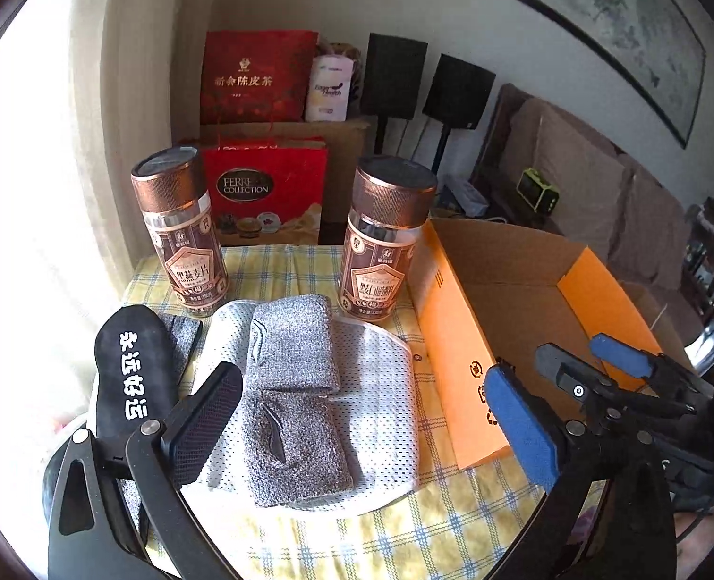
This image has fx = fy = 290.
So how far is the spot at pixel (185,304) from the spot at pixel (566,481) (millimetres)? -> I'd say 309 millimetres.
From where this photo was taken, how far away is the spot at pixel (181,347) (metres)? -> Its depth is about 0.236 metres.
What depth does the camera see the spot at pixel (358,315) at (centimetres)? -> 28.4 centimetres.
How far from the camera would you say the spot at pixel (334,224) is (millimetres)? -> 734 millimetres from the camera.
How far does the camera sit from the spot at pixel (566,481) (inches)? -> About 1.8 inches.
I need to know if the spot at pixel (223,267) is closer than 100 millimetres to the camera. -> nope
